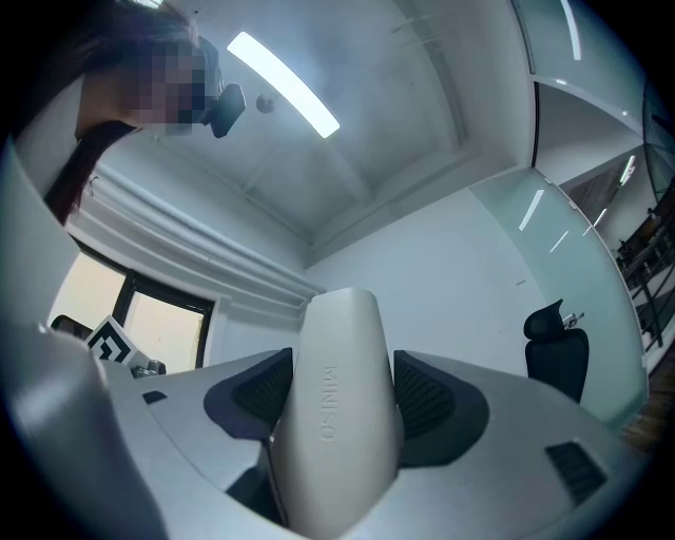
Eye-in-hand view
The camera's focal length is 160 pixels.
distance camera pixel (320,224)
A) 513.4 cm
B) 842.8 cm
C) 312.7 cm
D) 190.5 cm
C) 312.7 cm
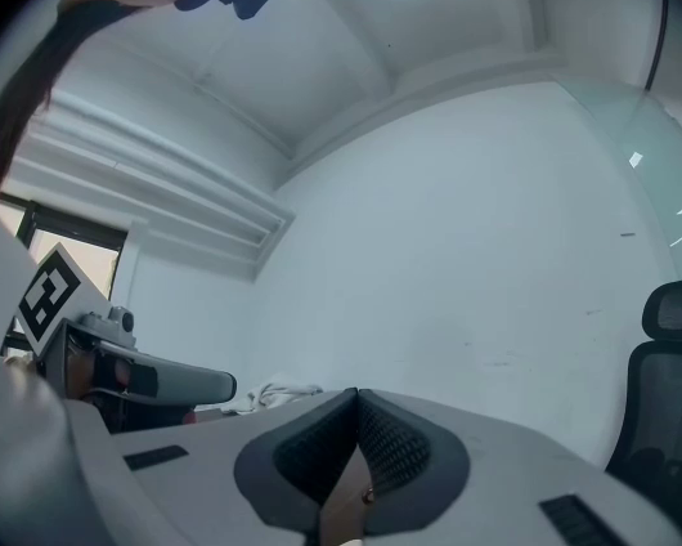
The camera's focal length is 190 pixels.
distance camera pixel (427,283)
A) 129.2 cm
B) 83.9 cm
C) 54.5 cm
B) 83.9 cm
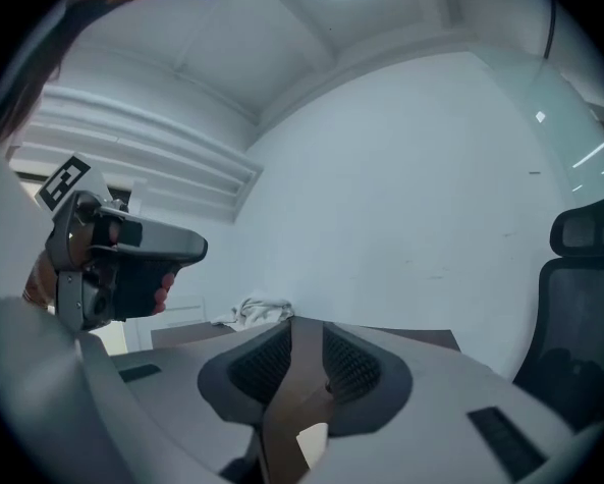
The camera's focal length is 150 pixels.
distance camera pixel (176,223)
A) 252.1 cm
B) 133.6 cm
B) 133.6 cm
